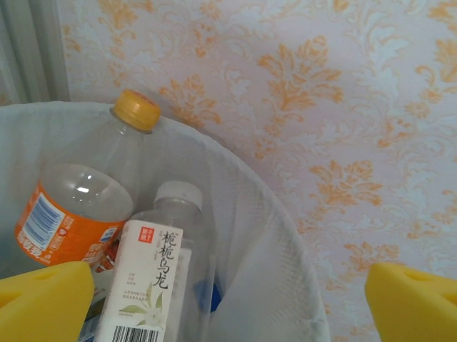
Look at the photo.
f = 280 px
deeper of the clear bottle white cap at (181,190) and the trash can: the clear bottle white cap
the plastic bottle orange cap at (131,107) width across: 0.031 m
